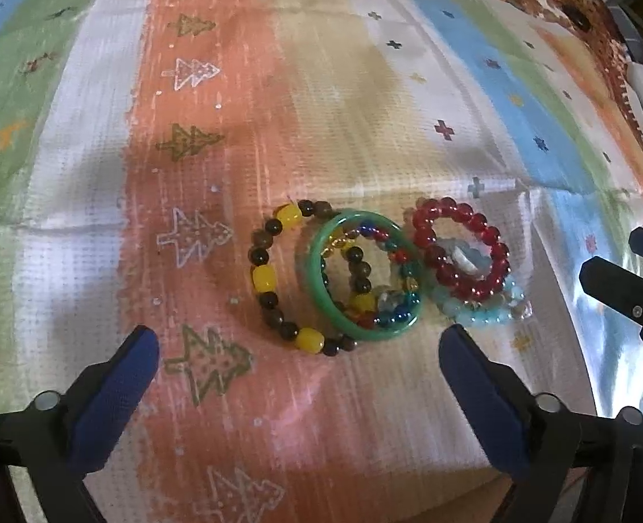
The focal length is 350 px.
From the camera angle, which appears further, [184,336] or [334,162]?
[334,162]

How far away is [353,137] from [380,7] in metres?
0.233

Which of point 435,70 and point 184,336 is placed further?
point 435,70

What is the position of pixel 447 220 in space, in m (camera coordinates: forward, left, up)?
(0.222, -0.084, 0.026)

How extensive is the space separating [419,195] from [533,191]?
11.5cm

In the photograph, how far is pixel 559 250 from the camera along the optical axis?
0.790 ft

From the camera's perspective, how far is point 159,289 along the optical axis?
6.34 inches

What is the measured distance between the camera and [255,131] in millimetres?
210

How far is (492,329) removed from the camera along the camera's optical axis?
7.98 inches

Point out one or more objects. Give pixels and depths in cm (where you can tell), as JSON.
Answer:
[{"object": "red bead bracelet", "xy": [461, 249]}, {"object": "green bangle", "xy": [314, 282]}, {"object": "light blue bead bracelet", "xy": [481, 313]}, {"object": "multicolour bead bracelet", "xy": [399, 302]}, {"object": "striped cloth", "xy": [235, 56], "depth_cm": 23.2}]

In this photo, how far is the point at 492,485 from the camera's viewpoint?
0.165m

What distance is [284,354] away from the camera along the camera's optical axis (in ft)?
0.554

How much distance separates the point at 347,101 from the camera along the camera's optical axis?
0.240 m

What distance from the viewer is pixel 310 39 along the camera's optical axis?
26.2 cm

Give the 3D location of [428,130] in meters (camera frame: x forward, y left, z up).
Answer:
(0.247, -0.084, 0.099)

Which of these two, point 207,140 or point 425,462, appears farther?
point 207,140

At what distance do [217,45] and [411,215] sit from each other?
0.199 meters

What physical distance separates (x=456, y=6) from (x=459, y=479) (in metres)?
0.571
